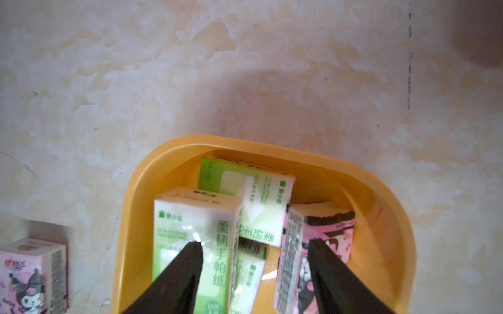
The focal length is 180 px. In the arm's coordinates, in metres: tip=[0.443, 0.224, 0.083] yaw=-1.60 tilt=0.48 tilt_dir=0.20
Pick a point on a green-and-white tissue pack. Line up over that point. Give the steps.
Green-and-white tissue pack: at (262, 185)
Spot straight below the gripper: (258, 228)
Offset right in the picture ≈ 0.002 m
Offset up in the picture ≈ 0.030 m
Picture right, in the arm's axes = (cos(yaw), sin(yaw)) = (cos(-1.60), sin(-1.60)) = (-0.029, -1.000)
Picture up, in the arm's axes = (-sin(yaw), cos(yaw)) = (1.000, -0.029)
Move = offset right × picture right + offset up × picture up = 0.002 × (-0.029, -1.000) + 0.030 × (1.000, -0.029) = (0.030, -0.003) m
Goal = tip + move = (0.443, 0.224) + (0.030, -0.003) = (0.473, 0.221) m
Distance to move = √(0.030² + (-0.003)²) = 0.030 m
Lined up to begin with (within 0.02 m)? 0.030 ≥ 0.02, so no
